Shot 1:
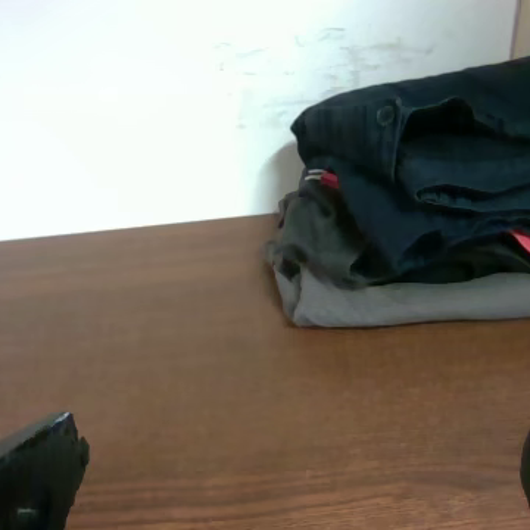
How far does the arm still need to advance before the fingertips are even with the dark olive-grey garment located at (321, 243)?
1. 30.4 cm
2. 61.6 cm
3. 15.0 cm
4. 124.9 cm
1. 30.4 cm

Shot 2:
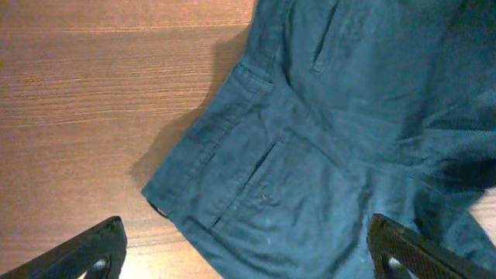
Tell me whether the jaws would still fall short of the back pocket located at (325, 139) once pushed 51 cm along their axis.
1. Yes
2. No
2. No

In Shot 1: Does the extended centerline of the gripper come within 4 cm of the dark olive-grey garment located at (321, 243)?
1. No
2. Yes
1. No

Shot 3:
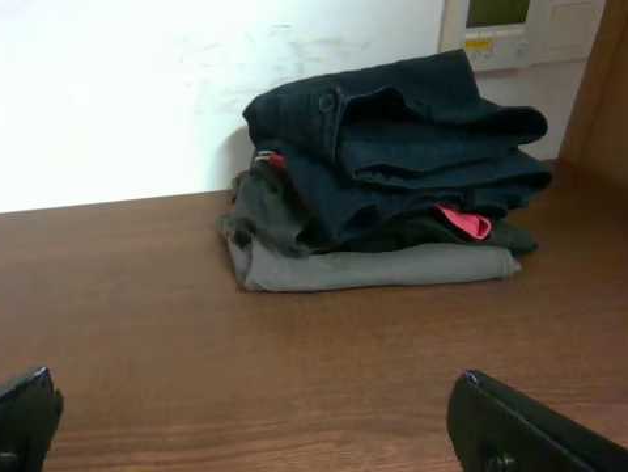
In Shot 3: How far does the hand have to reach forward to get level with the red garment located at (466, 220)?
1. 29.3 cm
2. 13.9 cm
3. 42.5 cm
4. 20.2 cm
1. 29.3 cm

